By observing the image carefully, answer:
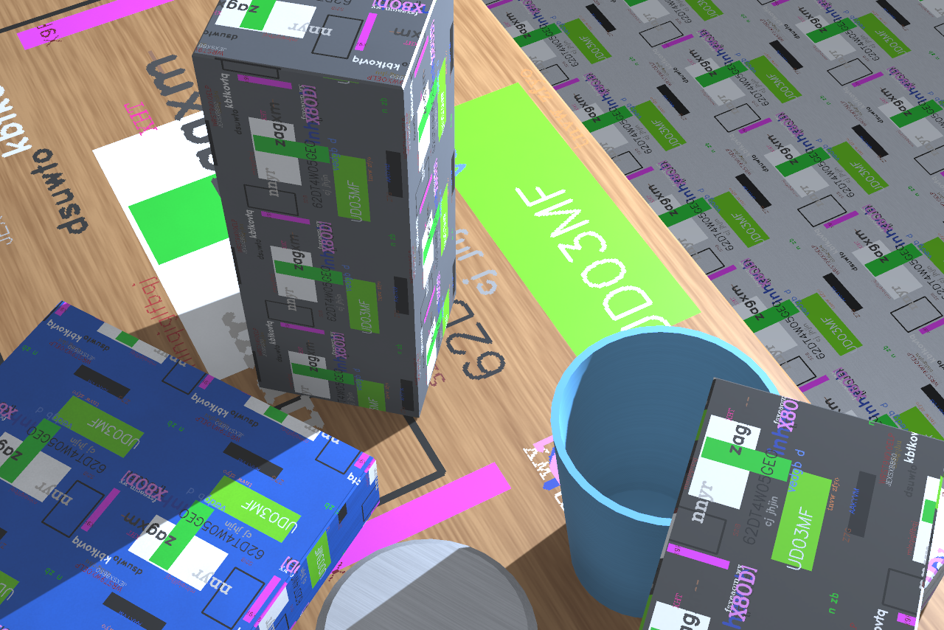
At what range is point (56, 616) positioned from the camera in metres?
0.541

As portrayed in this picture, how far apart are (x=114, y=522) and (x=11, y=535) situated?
0.040 meters

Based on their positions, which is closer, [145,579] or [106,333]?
[145,579]

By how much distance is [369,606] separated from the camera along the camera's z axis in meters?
0.545

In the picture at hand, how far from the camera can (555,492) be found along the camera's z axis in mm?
615

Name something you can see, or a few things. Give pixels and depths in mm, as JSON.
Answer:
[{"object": "cup", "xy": [633, 448], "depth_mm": 591}]

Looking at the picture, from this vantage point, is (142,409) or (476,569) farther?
(142,409)

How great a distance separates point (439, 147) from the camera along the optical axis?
0.563 meters

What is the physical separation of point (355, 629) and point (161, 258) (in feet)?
0.777

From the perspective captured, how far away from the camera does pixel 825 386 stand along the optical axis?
170.2 centimetres

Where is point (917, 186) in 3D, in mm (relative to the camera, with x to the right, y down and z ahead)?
(590, -171, 1896)

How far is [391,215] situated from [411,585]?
14.2 cm

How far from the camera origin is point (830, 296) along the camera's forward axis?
178.3 centimetres

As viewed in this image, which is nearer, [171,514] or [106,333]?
[171,514]

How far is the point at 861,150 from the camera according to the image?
1.935 m

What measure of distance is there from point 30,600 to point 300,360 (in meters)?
0.150

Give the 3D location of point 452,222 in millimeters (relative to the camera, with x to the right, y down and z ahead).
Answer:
(-9, -41, 630)

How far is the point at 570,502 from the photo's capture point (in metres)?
0.528
